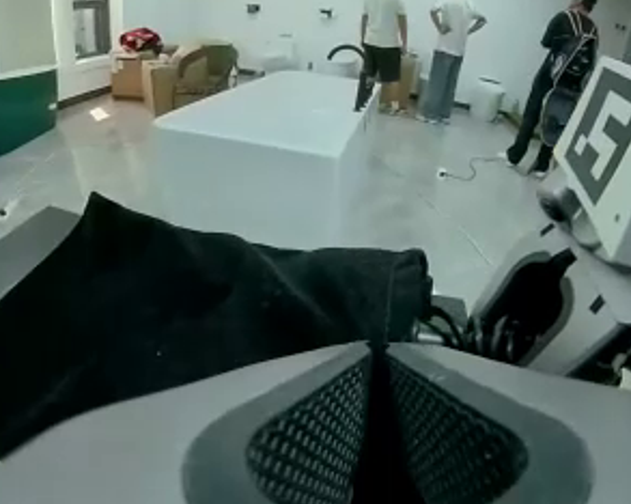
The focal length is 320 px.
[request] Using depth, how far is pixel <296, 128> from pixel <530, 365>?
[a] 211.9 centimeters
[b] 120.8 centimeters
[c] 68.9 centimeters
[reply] b
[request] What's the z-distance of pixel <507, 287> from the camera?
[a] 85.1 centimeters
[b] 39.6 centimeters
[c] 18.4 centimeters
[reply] c
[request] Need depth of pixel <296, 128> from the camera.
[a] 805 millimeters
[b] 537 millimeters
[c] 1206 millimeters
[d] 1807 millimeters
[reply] c
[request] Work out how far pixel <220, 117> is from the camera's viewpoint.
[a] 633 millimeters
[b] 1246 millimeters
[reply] b
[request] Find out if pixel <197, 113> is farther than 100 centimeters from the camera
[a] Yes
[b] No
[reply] a
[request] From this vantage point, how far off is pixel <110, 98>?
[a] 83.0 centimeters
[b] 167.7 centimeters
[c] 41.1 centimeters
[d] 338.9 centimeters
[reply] d
